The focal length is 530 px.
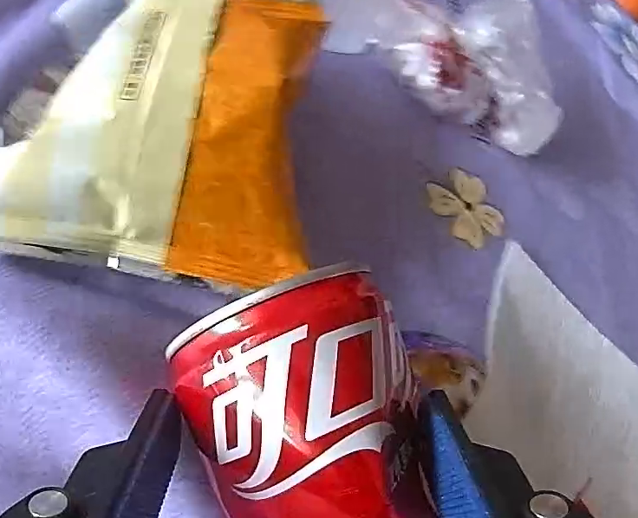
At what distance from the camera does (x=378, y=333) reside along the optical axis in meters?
0.112

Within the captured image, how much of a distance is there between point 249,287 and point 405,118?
127 mm

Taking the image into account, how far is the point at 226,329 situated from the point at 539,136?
0.623ft

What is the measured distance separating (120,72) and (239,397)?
0.103 metres

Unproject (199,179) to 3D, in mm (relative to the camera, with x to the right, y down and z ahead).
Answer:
(-33, -22, 143)

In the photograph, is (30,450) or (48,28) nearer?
(30,450)

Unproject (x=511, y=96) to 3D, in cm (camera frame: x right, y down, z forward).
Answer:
(8.7, -7.3, 22.1)

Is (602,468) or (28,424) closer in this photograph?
(28,424)

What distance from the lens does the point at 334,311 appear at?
10.8 cm

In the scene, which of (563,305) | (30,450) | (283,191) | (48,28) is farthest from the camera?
(563,305)

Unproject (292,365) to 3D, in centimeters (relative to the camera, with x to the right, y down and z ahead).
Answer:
(-0.5, 2.1, 10.3)

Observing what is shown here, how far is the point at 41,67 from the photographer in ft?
0.588

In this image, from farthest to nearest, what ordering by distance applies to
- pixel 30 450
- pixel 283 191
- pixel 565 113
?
pixel 565 113 → pixel 283 191 → pixel 30 450

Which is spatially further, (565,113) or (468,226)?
(565,113)

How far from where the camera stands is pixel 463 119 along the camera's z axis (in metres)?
0.234

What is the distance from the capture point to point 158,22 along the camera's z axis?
0.158 meters

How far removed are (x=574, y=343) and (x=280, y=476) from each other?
0.168 meters

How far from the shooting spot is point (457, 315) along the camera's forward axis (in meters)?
0.197

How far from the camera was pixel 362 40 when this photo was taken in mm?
254

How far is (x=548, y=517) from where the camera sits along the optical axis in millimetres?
71

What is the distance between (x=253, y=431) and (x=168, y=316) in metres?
0.063

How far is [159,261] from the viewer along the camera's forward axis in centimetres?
14.4

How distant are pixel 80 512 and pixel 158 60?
129mm
